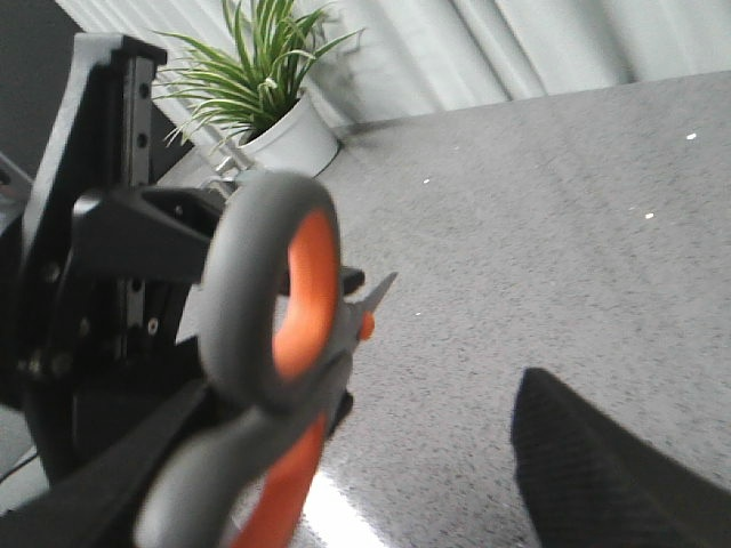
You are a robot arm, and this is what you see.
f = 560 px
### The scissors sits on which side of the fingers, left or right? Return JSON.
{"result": "left"}

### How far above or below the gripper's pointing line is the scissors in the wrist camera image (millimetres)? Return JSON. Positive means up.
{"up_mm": 20}

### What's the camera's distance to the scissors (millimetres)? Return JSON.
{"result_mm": 92}

